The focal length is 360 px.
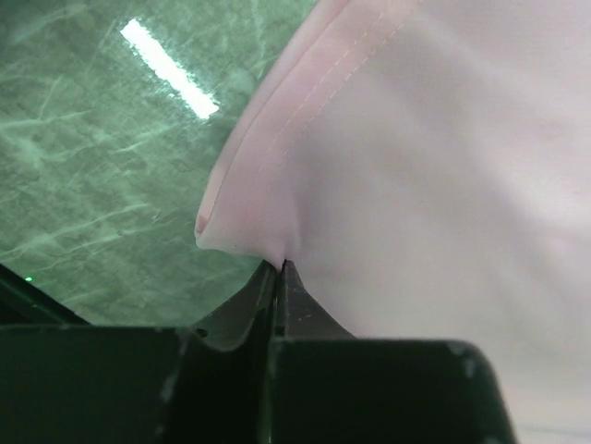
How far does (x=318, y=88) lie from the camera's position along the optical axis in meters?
0.121

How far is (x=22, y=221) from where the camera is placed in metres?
0.139

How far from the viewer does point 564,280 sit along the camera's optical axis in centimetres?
15.6

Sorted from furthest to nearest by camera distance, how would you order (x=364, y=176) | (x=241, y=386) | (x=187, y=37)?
1. (x=364, y=176)
2. (x=187, y=37)
3. (x=241, y=386)

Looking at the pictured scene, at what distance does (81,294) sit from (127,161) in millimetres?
67

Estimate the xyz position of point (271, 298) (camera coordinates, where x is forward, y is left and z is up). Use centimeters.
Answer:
(10.3, 0.7, -2.1)

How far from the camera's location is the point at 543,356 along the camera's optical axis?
0.173 metres

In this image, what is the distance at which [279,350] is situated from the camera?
3.3cm

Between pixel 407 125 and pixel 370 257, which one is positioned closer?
pixel 407 125

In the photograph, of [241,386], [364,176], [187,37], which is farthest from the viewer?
[364,176]

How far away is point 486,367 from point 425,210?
11.5cm

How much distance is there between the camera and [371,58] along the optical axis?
0.117 metres

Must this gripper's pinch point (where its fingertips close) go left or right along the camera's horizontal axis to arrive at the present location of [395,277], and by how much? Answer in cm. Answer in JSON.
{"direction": "right", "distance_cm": 4.9}

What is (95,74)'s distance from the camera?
0.117m

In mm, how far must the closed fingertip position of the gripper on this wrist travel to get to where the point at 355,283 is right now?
34

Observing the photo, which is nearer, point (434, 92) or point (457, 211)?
point (434, 92)

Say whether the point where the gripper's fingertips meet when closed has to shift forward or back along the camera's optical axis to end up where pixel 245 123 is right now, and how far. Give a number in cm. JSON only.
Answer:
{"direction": "back", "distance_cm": 2.4}

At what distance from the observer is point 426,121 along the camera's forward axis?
0.126 metres

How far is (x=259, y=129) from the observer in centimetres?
12.7

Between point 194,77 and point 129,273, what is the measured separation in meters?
0.084

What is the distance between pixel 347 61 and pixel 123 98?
2.99 inches

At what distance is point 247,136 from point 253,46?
29 millimetres

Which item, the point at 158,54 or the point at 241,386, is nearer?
the point at 241,386

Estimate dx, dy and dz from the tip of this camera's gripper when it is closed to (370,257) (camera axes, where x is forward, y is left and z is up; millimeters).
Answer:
(0, -38, 4)

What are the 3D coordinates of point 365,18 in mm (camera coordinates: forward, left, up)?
(112, -22, 64)

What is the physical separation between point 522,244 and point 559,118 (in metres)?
0.050

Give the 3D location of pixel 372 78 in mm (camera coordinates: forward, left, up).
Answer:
(120, -26, 49)
